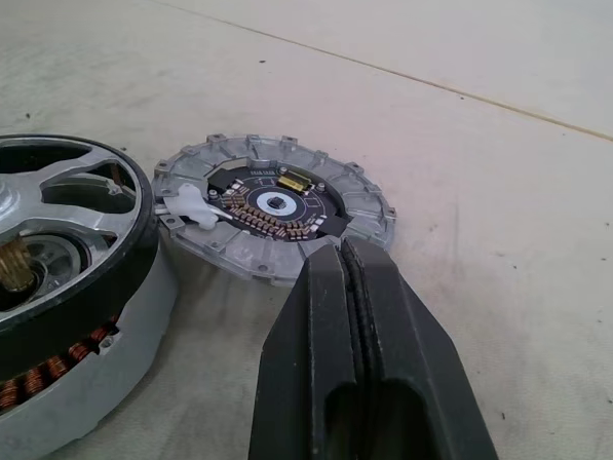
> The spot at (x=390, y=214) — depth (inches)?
5.8in
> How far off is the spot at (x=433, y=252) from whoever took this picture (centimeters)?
15.2cm
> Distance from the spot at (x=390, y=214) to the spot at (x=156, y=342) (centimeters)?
8.9cm
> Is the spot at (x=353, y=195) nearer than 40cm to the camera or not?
yes
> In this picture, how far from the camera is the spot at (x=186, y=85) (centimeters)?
24.5cm
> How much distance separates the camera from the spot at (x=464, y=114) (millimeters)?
211mm
